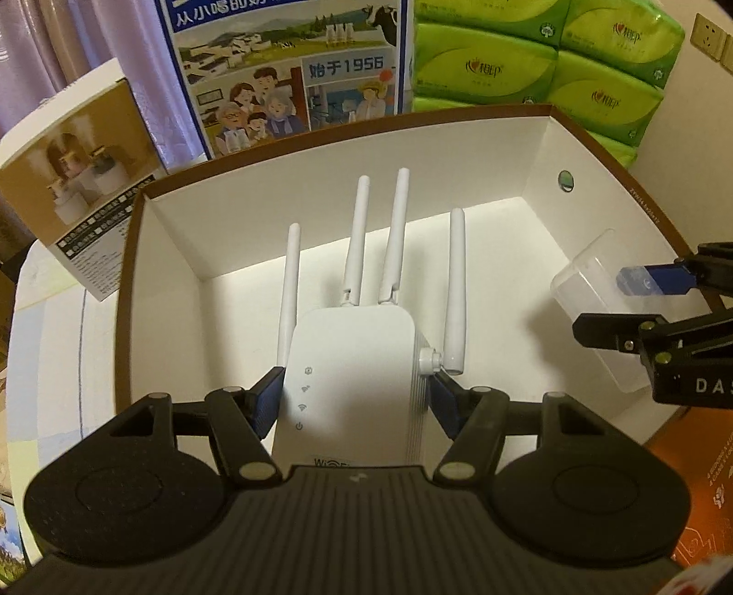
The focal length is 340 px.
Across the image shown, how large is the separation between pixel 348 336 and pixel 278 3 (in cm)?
28.8

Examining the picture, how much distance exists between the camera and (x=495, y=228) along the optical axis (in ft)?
1.02

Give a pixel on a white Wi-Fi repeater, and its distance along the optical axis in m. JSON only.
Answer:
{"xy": [353, 380], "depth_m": 0.122}

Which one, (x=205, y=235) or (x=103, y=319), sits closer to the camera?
(x=205, y=235)

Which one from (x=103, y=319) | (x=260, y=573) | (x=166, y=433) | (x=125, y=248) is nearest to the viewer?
(x=260, y=573)

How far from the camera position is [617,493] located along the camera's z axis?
42 mm

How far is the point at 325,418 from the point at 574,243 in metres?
0.28

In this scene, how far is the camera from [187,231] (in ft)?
0.77

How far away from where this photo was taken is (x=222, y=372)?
24.4cm

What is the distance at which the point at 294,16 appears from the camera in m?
0.23

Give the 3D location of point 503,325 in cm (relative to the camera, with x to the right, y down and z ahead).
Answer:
(11.7, 2.7, 25.7)

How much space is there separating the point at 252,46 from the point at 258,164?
0.14m

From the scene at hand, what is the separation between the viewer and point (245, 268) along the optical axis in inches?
11.55

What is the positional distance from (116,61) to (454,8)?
0.957 feet

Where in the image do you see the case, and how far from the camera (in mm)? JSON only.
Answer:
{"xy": [591, 293], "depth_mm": 152}

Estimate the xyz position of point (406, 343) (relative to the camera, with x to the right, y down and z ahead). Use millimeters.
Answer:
(17, 19, 124)

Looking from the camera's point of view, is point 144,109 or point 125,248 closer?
point 125,248

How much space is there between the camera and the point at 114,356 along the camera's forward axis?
0.421 feet

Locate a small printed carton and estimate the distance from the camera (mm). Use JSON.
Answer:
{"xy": [78, 183], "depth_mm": 192}

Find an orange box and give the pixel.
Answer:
[697, 476]

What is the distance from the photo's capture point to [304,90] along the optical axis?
0.983 feet
